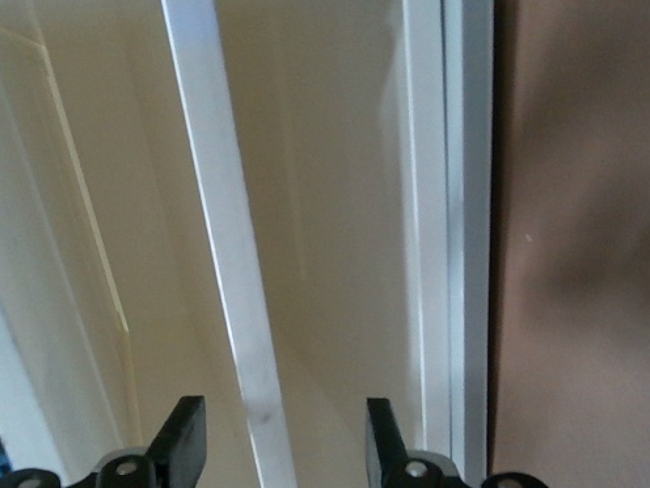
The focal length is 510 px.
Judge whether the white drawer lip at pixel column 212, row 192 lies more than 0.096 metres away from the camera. yes
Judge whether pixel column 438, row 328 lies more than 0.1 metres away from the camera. yes
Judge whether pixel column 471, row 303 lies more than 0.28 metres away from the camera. no
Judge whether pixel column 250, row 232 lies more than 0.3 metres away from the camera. no
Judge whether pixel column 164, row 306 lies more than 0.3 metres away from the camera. yes
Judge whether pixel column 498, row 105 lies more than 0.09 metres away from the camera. yes
